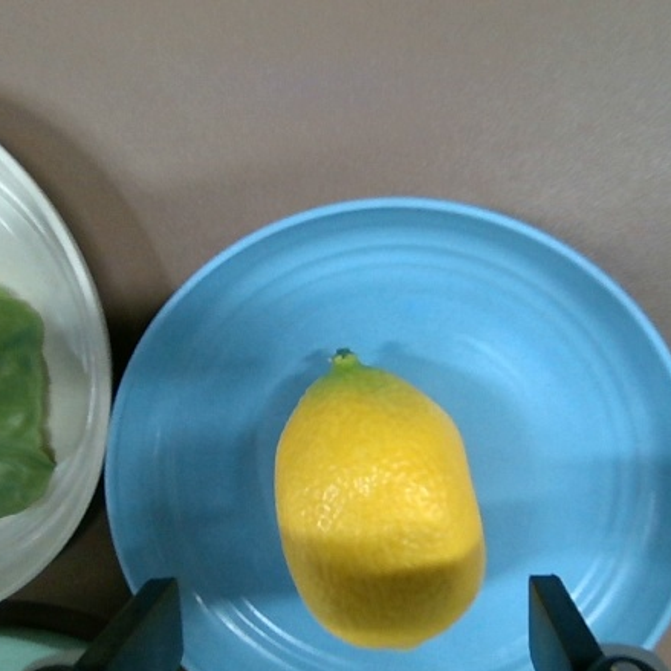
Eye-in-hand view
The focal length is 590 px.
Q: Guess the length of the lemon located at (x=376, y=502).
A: 8.8 cm
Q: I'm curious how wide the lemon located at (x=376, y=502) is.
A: 5.5 cm
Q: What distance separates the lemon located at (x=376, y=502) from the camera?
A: 15.2 cm
